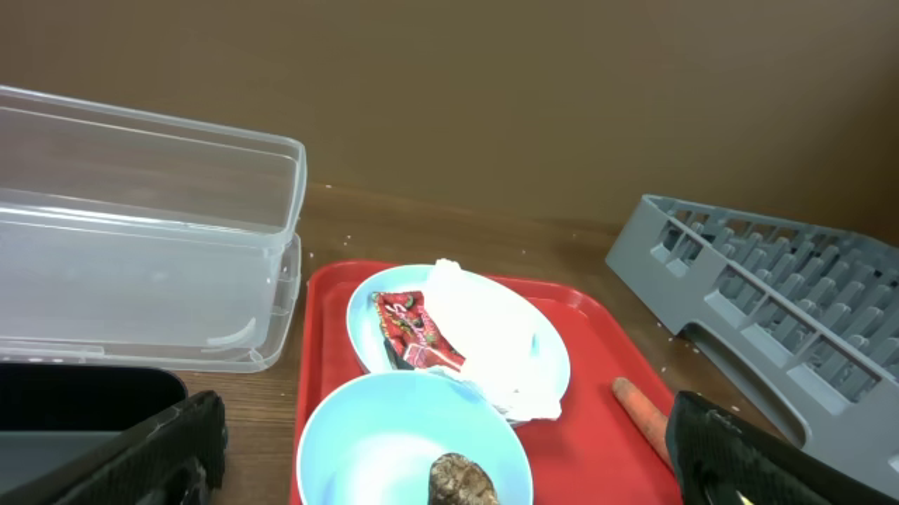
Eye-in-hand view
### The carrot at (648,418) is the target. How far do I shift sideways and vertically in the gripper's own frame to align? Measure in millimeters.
151mm right, then 192mm down

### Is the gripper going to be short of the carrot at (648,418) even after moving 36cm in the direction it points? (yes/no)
No

